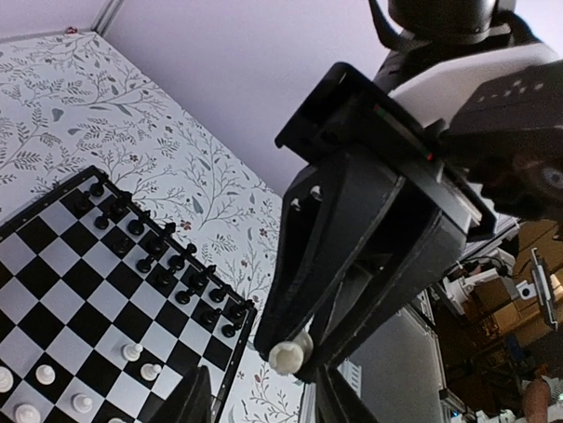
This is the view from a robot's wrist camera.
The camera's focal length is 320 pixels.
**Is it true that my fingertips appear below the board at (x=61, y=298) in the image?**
yes

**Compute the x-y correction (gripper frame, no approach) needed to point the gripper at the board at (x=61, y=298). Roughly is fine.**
left 18 cm, down 8 cm

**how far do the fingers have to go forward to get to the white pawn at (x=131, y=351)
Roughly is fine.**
11 cm

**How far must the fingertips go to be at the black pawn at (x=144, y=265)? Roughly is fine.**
25 cm

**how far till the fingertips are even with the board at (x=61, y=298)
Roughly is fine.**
12 cm

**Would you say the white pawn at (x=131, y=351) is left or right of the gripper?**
left

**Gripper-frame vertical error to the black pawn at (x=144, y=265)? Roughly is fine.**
down 9 cm

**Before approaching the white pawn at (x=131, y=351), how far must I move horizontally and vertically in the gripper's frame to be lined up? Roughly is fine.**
left 12 cm, down 12 cm

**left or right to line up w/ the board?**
left

